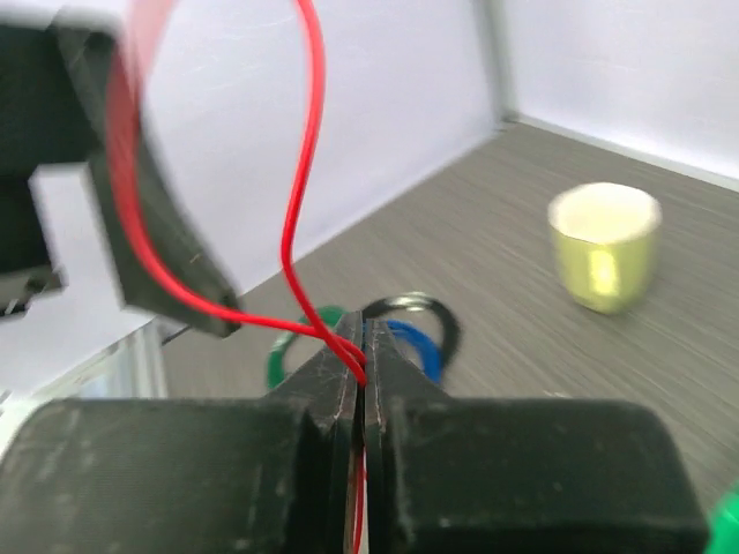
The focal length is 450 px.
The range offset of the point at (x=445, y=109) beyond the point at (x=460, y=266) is 20.3 cm.
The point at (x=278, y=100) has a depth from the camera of 65.4 cm.
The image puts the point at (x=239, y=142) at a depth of 65.8 cm.
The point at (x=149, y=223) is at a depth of 14.4 cm.
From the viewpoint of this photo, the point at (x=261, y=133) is 66.5 cm away.
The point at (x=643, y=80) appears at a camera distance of 57.3 cm.
